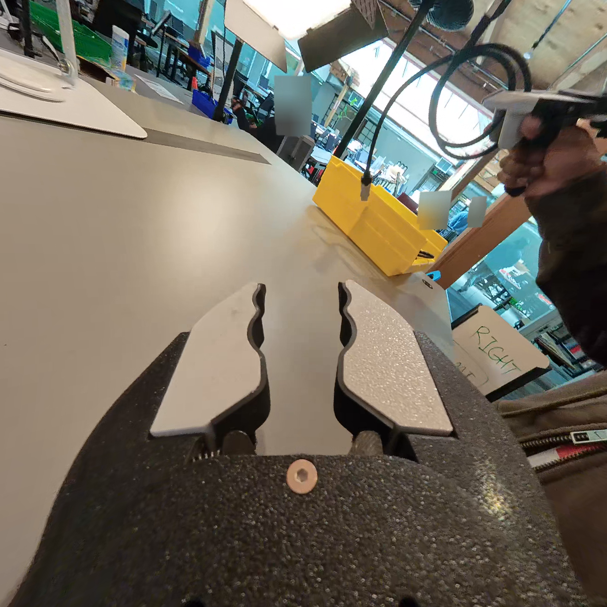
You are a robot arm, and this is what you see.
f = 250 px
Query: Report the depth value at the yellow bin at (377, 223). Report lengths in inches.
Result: 20.0in
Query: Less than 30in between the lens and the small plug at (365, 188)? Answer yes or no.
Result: yes
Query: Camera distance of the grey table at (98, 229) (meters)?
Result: 0.211m
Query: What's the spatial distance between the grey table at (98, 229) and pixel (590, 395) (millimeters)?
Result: 462mm
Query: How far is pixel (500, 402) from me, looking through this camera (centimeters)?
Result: 30.8cm
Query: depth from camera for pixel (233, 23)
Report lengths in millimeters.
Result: 536mm
